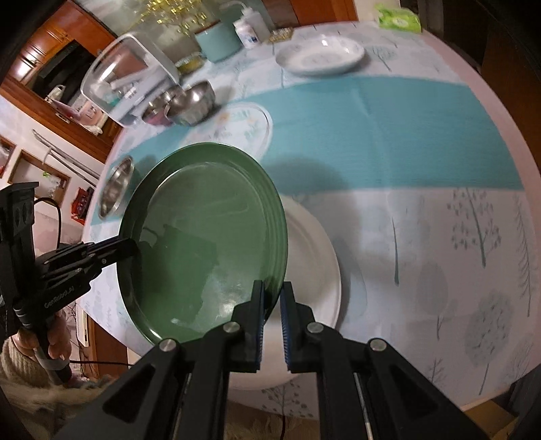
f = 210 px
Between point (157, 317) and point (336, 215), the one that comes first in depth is point (157, 317).
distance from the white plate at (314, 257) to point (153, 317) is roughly 0.164 m
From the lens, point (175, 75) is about 0.447 m away.
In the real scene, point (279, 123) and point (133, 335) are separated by 0.425 m, point to point.
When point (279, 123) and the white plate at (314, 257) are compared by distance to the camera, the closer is the white plate at (314, 257).
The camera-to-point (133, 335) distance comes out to 0.269 m.
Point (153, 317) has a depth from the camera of 0.151 m.
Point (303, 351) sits 0.068 m from the camera.
